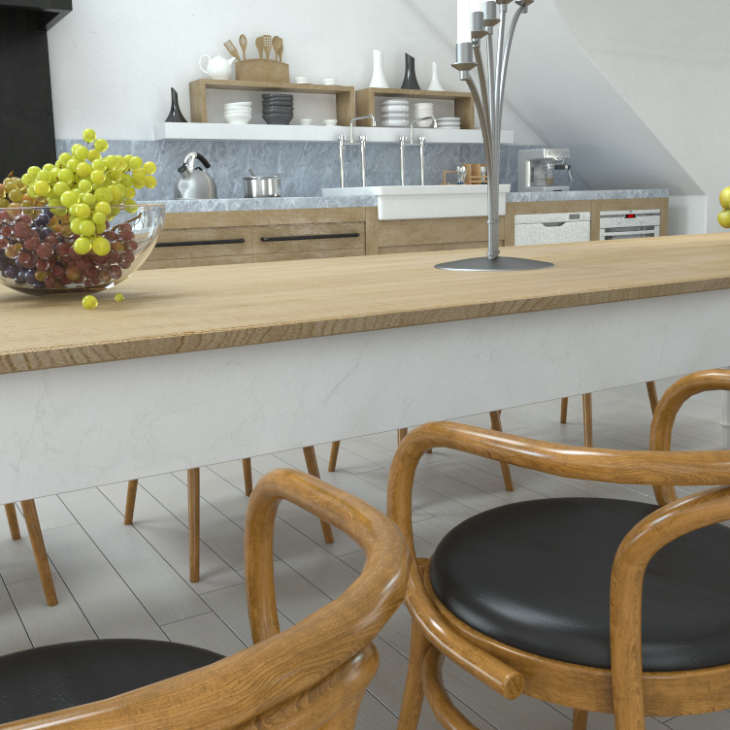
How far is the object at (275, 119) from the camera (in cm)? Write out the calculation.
Edge pixels: (262, 118), (293, 116)
Real size ≈ 20.1 cm
Apparent size = √((293 − 262)² + (118 − 116)²) = 31 px
Focal length ≈ 860 px
Distance from the camera = focal length × real size ÷ apparent size = 860 × 20.1 ÷ 31 = 557.6 cm
